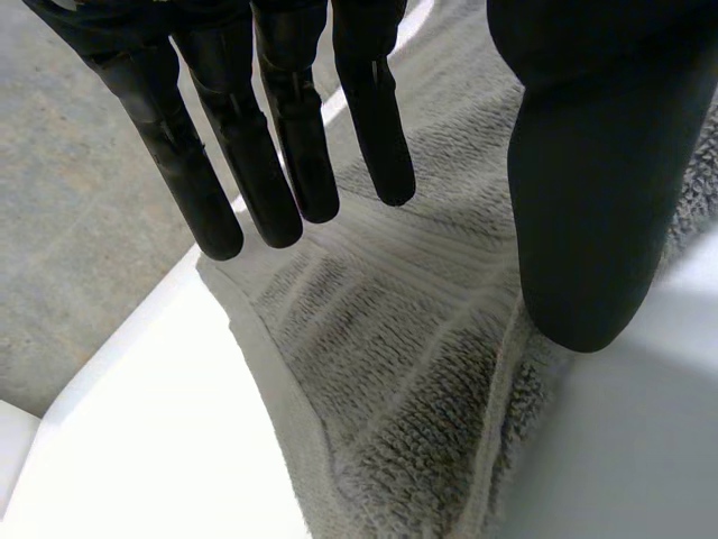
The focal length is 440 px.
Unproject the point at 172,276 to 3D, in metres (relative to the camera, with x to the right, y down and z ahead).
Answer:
(-0.237, 0.004, 0.555)

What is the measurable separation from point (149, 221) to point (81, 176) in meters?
0.089

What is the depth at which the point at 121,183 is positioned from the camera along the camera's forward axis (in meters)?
0.537

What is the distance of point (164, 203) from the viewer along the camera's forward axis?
1.848 feet

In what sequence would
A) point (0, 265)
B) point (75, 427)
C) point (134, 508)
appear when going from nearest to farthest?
point (134, 508) → point (75, 427) → point (0, 265)

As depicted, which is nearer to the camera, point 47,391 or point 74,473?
point 74,473

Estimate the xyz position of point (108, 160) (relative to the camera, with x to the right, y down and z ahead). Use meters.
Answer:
(-0.303, -0.137, 0.527)

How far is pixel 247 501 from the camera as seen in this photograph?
204 millimetres

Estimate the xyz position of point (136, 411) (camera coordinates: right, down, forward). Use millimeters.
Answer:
(-178, 110, 349)

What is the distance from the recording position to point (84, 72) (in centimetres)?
50.1

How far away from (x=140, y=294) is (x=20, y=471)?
0.728 ft

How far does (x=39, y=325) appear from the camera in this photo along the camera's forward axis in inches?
20.66

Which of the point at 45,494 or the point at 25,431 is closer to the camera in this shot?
the point at 45,494

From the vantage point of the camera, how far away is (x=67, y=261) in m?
0.526

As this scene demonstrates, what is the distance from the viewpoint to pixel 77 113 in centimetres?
50.5

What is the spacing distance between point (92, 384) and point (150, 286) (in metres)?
0.144

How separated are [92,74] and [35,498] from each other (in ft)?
1.448

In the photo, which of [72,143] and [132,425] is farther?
[72,143]

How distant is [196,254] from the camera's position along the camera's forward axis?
21.58 inches

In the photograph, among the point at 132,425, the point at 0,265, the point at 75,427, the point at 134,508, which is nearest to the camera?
the point at 134,508

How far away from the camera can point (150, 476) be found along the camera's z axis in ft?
0.896

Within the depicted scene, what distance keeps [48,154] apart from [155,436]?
38.3 centimetres

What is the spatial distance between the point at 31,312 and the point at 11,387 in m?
0.094
